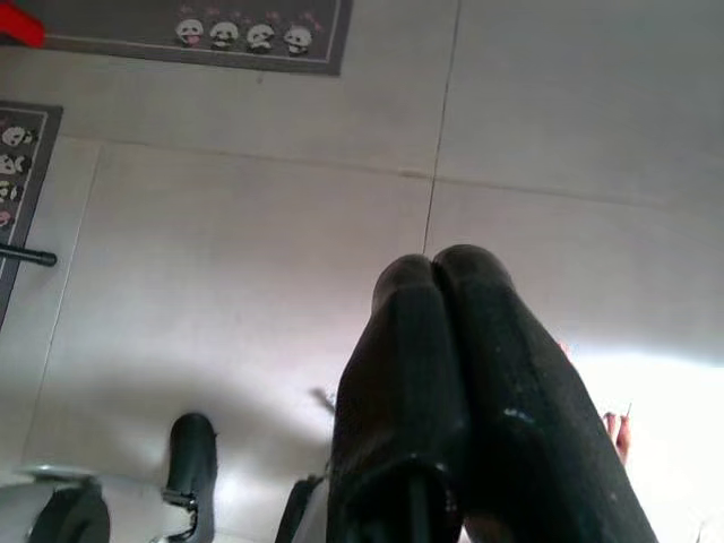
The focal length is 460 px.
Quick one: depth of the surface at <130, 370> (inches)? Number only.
27.5
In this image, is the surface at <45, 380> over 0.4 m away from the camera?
yes
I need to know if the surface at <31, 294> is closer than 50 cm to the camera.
no
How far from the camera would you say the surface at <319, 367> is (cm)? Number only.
67.7
